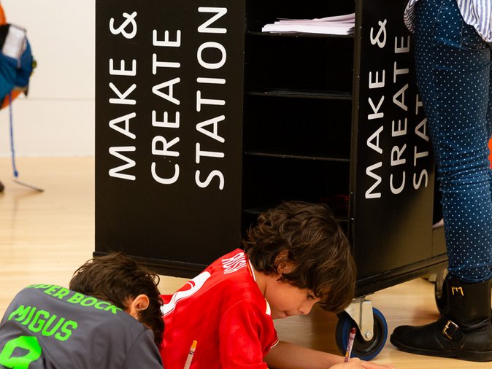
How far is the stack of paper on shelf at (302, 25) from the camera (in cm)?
236.1
